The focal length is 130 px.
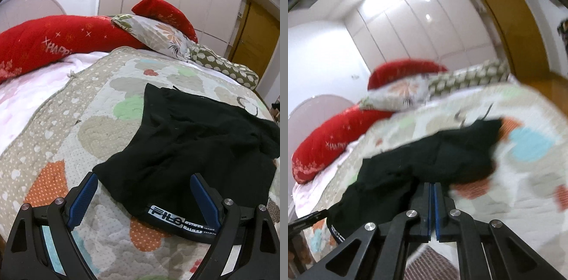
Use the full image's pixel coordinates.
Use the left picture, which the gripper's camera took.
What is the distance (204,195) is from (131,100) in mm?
241

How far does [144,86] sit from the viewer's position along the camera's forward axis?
0.317m

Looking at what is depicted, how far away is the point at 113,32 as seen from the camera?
443mm

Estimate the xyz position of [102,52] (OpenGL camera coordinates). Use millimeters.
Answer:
(-161, 368, -455)

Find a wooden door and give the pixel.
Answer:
(253,36)

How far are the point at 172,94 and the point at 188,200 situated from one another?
8.88 inches

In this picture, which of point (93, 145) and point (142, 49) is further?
point (142, 49)

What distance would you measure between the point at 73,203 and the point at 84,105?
0.219 metres

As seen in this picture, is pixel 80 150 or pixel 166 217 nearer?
pixel 166 217

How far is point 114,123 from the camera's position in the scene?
227 millimetres

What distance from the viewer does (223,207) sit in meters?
0.064

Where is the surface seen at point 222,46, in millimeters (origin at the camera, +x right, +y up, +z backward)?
(1253, 1437, -1365)

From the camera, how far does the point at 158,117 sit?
0.226m

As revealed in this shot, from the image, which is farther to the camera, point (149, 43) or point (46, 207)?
point (149, 43)

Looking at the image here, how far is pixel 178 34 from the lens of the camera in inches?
22.05

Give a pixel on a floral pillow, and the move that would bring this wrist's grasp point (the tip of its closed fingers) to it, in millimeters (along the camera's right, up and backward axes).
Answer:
[156,32], offset (68, 531, -329)

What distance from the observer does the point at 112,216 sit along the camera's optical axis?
0.133 m

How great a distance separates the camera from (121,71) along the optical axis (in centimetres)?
35.7

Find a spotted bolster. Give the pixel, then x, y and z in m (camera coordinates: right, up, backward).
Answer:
(225, 66), at (0.435, 0.378, -0.501)

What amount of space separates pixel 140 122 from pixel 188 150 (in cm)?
10.0

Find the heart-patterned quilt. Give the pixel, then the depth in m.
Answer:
(94,138), 0.203 m
